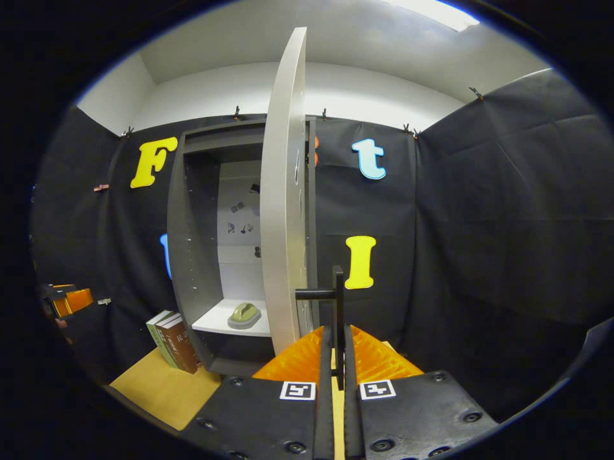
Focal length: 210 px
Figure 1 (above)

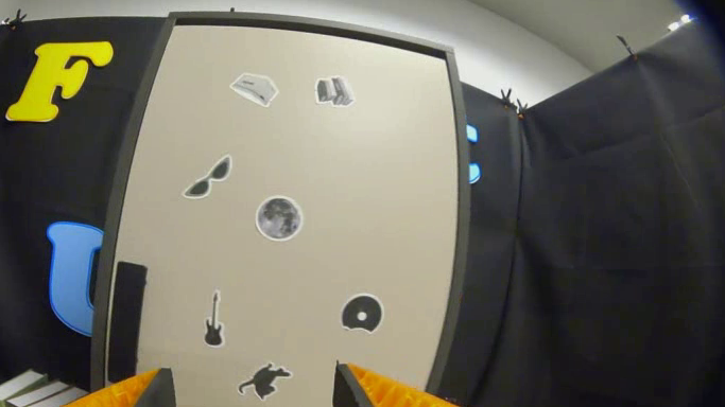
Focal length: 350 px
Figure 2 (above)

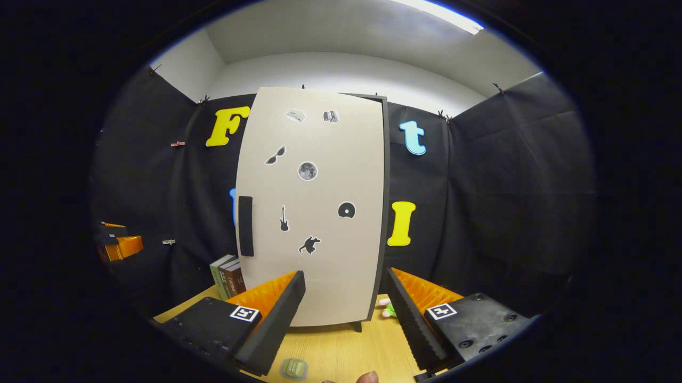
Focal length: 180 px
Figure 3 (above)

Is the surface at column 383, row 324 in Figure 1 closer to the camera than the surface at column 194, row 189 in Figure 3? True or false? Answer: False
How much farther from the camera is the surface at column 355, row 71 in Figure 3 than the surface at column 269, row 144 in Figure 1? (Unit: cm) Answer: 88.7 cm
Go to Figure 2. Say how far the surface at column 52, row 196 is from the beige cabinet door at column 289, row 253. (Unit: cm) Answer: 69.9 cm
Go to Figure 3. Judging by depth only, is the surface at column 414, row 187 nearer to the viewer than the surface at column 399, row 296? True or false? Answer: False
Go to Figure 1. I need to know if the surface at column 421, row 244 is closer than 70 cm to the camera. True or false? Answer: False
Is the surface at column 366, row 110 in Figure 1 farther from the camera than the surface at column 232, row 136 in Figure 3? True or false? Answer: True
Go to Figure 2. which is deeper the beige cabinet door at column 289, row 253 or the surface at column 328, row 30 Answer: The surface at column 328, row 30
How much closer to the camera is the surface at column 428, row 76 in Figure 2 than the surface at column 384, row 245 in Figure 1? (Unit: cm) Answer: 63.2 cm
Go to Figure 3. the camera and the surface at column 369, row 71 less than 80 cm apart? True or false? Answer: False
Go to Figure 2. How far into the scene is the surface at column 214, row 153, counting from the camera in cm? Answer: 31.6 cm
